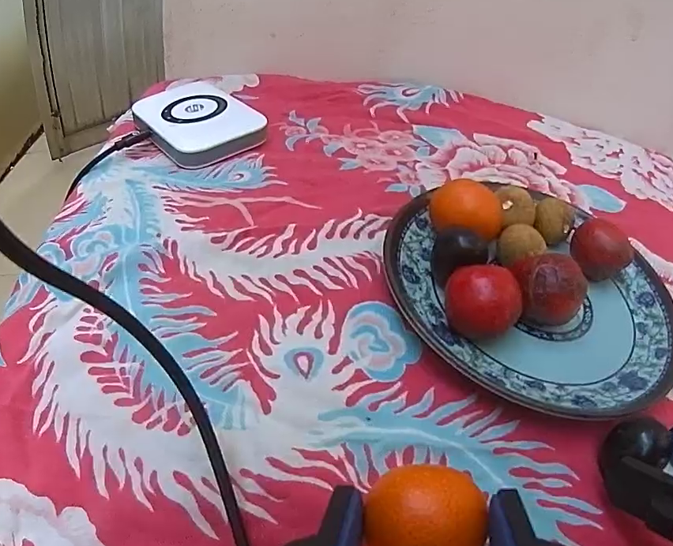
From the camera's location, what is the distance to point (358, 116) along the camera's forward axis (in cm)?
32.9

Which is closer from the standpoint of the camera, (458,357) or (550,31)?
(458,357)

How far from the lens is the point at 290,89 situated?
0.349 metres

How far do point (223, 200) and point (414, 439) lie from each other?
0.158 metres

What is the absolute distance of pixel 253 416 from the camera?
159 millimetres

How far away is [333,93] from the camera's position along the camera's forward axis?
1.128 ft

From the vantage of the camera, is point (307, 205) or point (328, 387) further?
point (307, 205)

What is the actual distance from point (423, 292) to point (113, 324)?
12.9 centimetres

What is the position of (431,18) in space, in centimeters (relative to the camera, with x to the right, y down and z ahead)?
(6.3, -20.1, 33.5)

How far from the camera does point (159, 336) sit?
18.2 cm

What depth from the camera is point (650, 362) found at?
182mm

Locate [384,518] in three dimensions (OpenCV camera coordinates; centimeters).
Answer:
(1.0, 6.0, 10.7)

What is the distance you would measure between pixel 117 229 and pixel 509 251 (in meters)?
0.187

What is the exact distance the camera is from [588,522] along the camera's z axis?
0.440ft

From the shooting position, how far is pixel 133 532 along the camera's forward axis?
0.126 meters

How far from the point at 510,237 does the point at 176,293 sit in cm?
14.8

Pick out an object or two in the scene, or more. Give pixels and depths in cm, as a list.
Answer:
- round orange citrus fruit (426, 520): 10.3 cm
- dark plum (637, 441): 13.7 cm

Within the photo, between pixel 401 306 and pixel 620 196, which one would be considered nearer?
pixel 401 306
